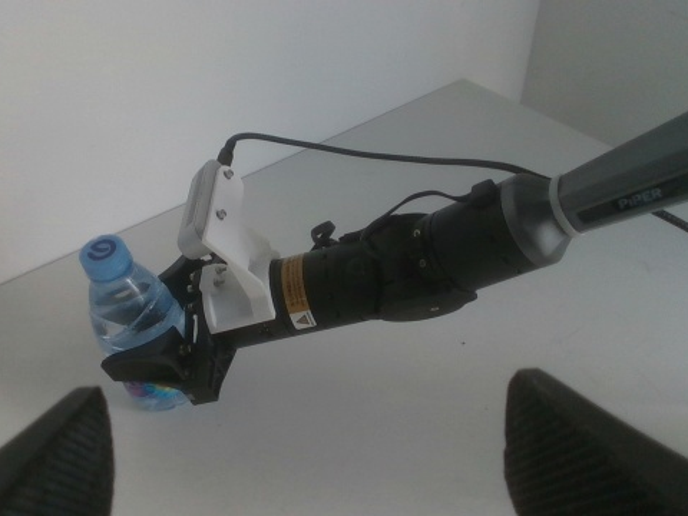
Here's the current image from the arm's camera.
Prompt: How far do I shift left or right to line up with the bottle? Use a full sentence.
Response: In the left-right direction, the bottle is displaced from the claw by 0.114 m left.

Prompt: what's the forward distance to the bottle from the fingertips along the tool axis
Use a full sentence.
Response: Along the gripper's pointing direction, the bottle lies ahead of the fingertips by 0.314 m.

